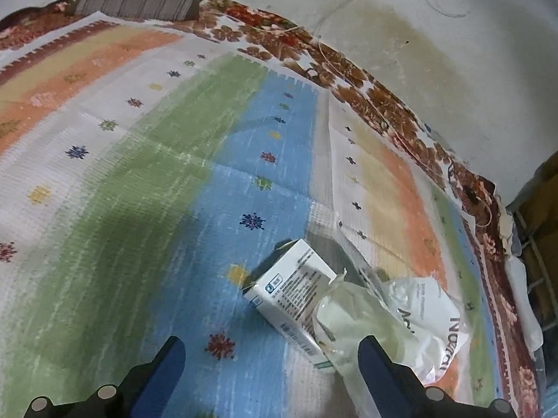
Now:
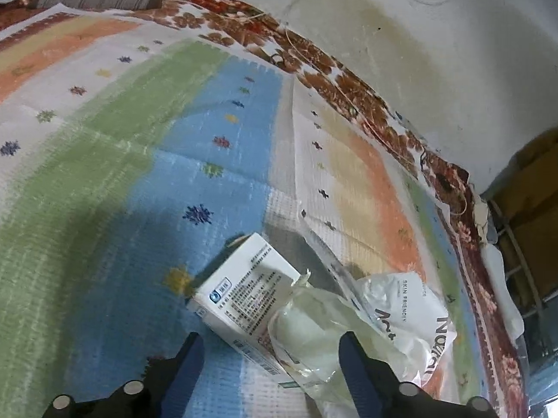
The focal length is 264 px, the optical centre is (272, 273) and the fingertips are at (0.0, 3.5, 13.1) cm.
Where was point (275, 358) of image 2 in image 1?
[314, 339]
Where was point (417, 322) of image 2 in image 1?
[434, 321]
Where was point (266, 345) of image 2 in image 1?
[308, 329]
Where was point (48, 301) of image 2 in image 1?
[126, 285]
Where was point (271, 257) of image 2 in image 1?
[313, 260]
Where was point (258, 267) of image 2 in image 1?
[303, 267]
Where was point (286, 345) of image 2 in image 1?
[324, 328]
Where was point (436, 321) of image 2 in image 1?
[450, 321]
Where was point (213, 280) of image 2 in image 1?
[268, 275]
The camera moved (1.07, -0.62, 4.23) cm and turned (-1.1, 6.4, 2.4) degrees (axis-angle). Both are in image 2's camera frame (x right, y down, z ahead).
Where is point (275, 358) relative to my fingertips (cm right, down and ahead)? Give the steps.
Match in image 1: (314, 339)
Lens distortion: small
With the camera's turn undone = (314, 339) rotated by (1.1, -6.4, -2.4) degrees = (287, 332)
Disparity in y = 332 - 358 = -26 px
Pixels from centre = 332 - 273 = 59 px
Depth = (focal length * move down - pixels from centre * move ahead) / disparity = (264 * (-0.62) - 59 * 4.23) / (-26) = (-163.68 - 249.57) / (-26) = -413.25 / (-26) = 15.9 cm
Right of the camera: about 0.2 cm
Down from the camera: about 5.3 cm
Offset = (right, down, depth) - fingertips = (0.2, 5.3, 15.9) - (0.0, 3.5, 13.1) = (0.2, 1.8, 2.8) cm
Is that point where the fingertips would close? no
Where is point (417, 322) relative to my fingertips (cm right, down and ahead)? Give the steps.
Match in image 1: (434, 321)
Lens distortion: too large to triangulate
Estimated depth: about 21.5 cm
Right of the camera: about 13.5 cm
Down from the camera: about 4.5 cm
Offset = (right, down, depth) - fingertips = (13.5, 4.5, 21.5) - (0.0, 3.5, 13.1) = (13.5, 1.0, 8.4) cm
Is that point where the fingertips would close? no
